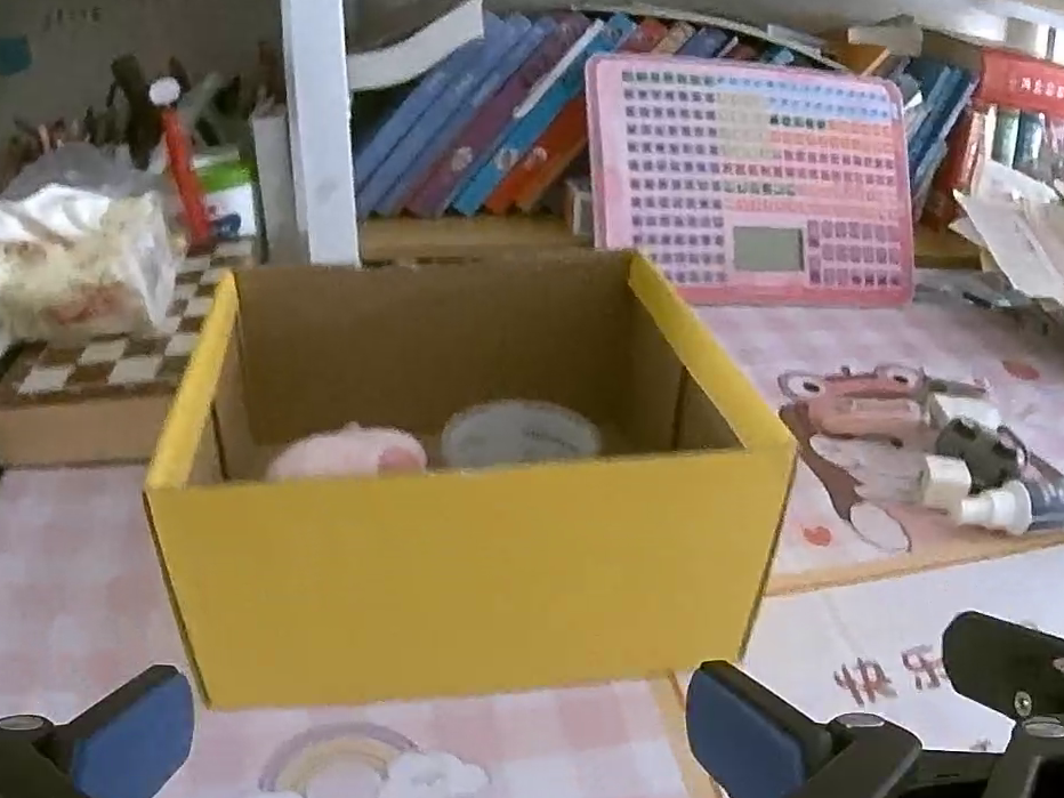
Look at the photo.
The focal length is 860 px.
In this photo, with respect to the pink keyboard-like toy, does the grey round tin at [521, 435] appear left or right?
Left

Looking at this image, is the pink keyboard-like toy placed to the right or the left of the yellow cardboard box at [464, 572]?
Right

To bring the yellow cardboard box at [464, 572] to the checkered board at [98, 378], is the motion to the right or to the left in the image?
Left

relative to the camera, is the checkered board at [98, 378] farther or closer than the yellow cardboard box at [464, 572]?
Farther

